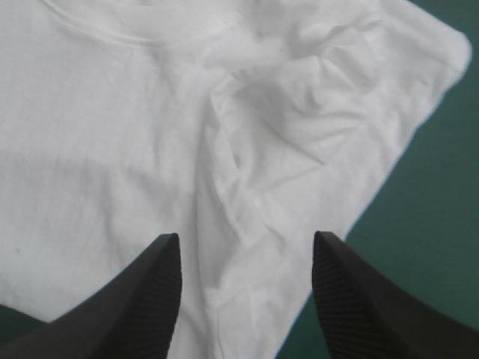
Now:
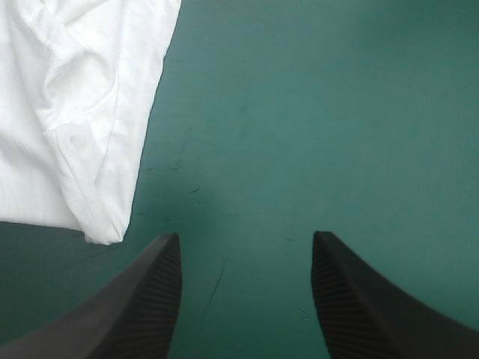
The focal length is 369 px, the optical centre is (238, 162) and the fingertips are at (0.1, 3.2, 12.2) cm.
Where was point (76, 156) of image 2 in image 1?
[230, 338]
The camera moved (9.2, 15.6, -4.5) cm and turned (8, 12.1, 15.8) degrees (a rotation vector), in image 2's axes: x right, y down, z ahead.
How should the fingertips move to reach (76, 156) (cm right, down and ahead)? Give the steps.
Match in image 1: (230, 338)
Lens distortion: small
Corrected for the turn = (230, 338) rotated by (-8, -12.1, -15.8) degrees = (209, 415)
Disparity in y = 415 − 156 = 259 px
Pixels from centre = 415 − 162 = 253 px
Depth = (focal length × move down − pixels from centre × move ahead) ÷ disparity = (369 × 15.6 − 253 × (-4.5)) ÷ 259 = (5756.4 − (-1138.5)) ÷ 259 = 6894.9 ÷ 259 = 26.6 cm
Right of the camera = (x − centre x) × depth ÷ focal length = (76 − 238) × 26.6 ÷ 369 = -11.7 cm
Down from the camera = (y − centre y) × depth ÷ focal length = (156 − 162) × 26.6 ÷ 369 = -0.4 cm
Offset = (right, down, depth) − fingertips = (-11.7, -0.4, 26.6) − (0.1, 3.2, 12.2) = (-11.8, -3.6, 14.4) cm
Between the fingers? no
